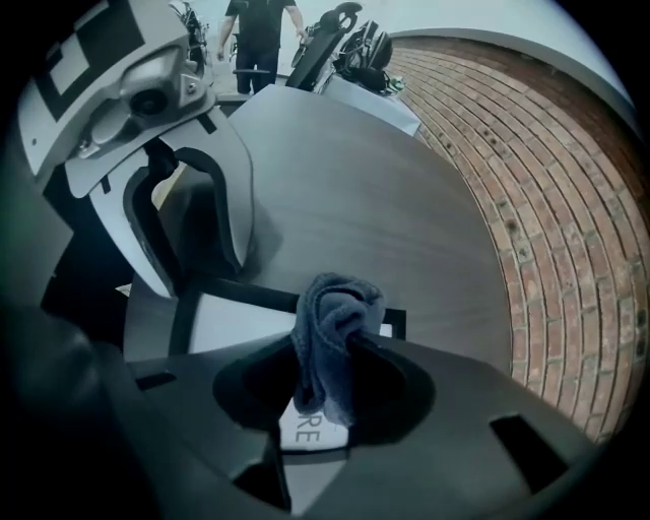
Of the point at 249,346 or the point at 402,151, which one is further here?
the point at 402,151

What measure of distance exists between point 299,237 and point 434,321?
205 millimetres

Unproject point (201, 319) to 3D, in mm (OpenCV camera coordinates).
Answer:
(-96, 50, 99)

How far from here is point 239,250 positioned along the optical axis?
0.339ft

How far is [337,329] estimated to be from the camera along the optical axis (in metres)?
0.090

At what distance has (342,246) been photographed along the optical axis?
0.541 ft

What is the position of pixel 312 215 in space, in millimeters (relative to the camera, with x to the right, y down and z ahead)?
(-11, -45, 167)

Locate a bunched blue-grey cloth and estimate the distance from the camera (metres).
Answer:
(335, 325), 0.091 metres

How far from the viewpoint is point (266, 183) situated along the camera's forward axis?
0.164 meters

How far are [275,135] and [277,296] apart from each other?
240 mm

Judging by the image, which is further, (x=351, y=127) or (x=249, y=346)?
(x=351, y=127)

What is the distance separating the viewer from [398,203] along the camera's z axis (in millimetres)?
227

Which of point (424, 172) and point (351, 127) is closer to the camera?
point (351, 127)

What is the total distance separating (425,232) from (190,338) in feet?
1.062

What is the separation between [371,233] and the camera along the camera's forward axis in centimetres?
18.5

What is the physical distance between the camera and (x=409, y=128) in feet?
2.425

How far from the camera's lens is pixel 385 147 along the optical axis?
0.296 metres

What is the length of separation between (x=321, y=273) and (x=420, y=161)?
1.426 ft
